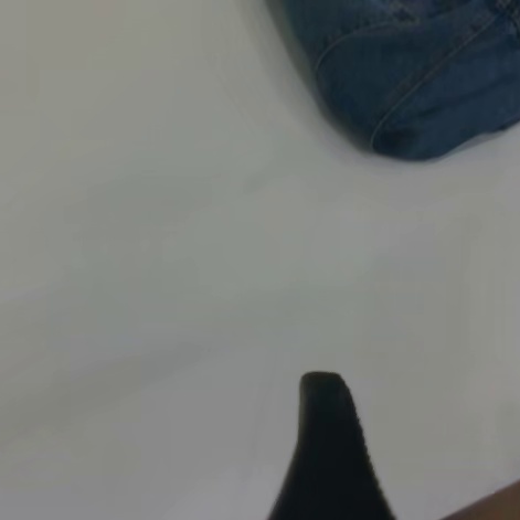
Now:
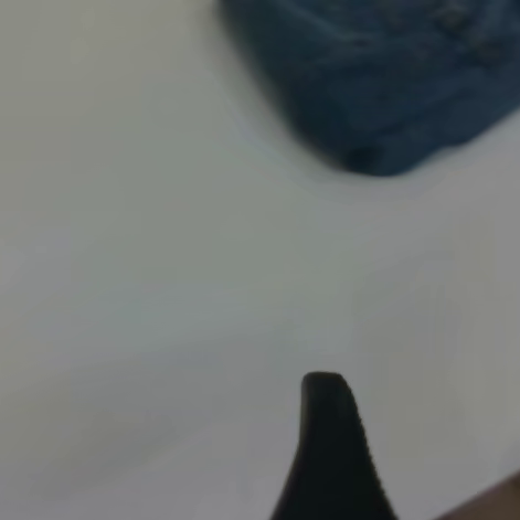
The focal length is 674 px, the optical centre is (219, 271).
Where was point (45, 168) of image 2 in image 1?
[63, 130]
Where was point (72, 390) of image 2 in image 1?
[80, 367]
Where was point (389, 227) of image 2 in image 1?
[415, 217]
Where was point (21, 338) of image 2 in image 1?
[31, 310]
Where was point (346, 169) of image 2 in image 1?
[375, 151]
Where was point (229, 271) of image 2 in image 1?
[246, 253]
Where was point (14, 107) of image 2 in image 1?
[34, 62]
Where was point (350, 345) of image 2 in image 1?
[365, 339]
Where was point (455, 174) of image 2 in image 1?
[489, 164]
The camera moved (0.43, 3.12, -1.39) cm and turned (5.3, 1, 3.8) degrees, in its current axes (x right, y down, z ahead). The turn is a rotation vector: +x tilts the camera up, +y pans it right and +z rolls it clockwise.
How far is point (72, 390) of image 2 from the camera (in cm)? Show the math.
Match in image 1: (80, 367)
Lens distortion: small
Corrected for the turn = (80, 367) rotated by (-5.3, -1, -3.8) degrees = (74, 442)
Disparity in y = 442 - 390 = 52 px
Pixels from centre = 442 - 271 = 171 px
Depth = (focal length * move down - pixels from centre * move ahead) / disparity = (674 * 3.12 - 171 * (-1.39)) / 52 = (2102.88 - (-237.69)) / 52 = 2340.57 / 52 = 45.0 cm
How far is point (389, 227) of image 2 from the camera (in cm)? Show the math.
Match in image 1: (415, 217)
Lens distortion: small
Corrected for the turn = (415, 217) rotated by (-5.3, -1, -3.8) degrees = (400, 267)
Disparity in y = 267 - 227 = 40 px
Pixels from centre = 267 - 271 = -4 px
Depth = (focal length * move down - pixels from centre * move ahead) / disparity = (674 * 3.12 - (-4) * (-1.39)) / 40 = (2102.88 - 5.56) / 40 = 2097.32 / 40 = 52.4 cm
